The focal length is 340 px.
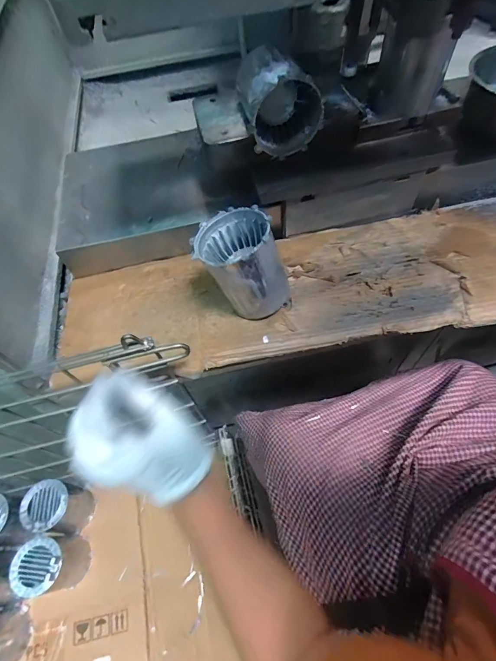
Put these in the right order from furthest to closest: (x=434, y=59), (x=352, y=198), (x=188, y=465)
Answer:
(x=352, y=198), (x=434, y=59), (x=188, y=465)

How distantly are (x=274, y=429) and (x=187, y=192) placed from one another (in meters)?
0.431

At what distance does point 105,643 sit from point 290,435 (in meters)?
0.501

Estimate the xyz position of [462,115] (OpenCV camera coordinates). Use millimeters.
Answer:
(307, -309, 499)

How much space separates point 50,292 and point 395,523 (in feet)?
1.943

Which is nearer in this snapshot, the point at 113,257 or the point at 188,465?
the point at 188,465

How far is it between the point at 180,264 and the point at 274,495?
40.4 cm

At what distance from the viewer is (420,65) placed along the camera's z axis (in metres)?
0.416

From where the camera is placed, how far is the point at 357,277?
497 mm

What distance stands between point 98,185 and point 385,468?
623mm

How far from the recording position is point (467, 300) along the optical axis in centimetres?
45.3

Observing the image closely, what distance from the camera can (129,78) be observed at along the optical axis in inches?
40.10

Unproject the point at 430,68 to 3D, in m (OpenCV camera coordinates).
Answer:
(0.222, -0.319, 0.424)

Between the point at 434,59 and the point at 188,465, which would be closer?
the point at 188,465

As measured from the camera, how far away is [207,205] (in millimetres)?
529

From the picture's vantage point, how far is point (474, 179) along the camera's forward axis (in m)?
0.558

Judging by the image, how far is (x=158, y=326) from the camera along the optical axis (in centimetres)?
48.8

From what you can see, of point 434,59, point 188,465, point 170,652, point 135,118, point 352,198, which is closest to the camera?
point 188,465

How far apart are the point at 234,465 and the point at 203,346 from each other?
33.3 cm

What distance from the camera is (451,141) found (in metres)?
0.520

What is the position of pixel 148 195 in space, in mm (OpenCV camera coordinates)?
(-161, -218, 560)

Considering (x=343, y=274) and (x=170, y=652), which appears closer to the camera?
(x=343, y=274)

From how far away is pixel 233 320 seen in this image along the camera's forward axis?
475 mm
